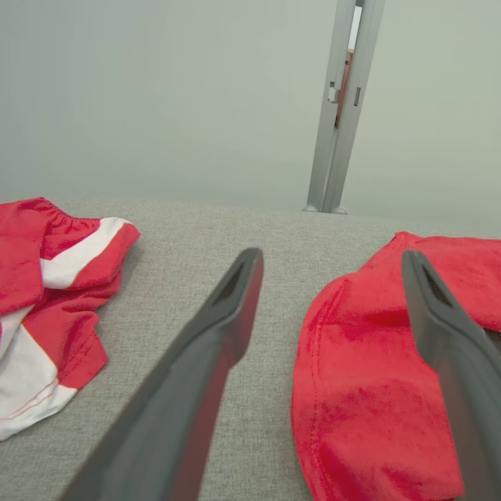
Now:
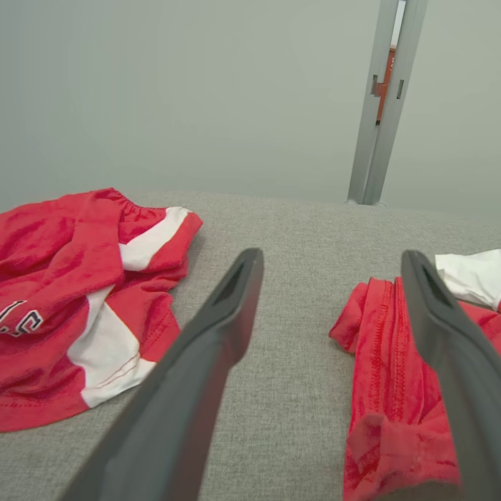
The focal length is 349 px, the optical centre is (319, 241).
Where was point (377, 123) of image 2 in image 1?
[335, 128]
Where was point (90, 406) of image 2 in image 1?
[0, 439]
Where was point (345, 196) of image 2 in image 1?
[303, 202]
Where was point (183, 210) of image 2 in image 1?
[118, 221]
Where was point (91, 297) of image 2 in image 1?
[5, 320]
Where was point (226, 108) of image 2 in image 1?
[179, 111]
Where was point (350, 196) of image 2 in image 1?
[309, 202]
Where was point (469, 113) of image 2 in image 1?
[424, 120]
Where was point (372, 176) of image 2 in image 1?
[331, 182]
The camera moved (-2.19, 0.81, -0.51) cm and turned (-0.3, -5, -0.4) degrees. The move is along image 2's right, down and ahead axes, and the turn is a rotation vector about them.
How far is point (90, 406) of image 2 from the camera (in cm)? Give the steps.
Same point in image 1: (0, 439)
Lens distortion: too large to triangulate
Depth ~ 18.6 cm
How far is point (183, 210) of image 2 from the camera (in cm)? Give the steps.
Same point in image 1: (118, 221)
Lens distortion: small
Without the rotation = (118, 221) rotated by (0.3, 5, 0.4) degrees = (157, 219)
Shift in x = 157 - 183 = -26 px
Pixels from centre = 157 - 319 = -162 px
Depth = (focal length * move right - pixels from centre * move ahead) / shift = (349 * (-2.19) - (-162) * (-0.51)) / (-26) = (-764.31 - 82.62) / (-26) = -846.93 / (-26) = 32.6 cm
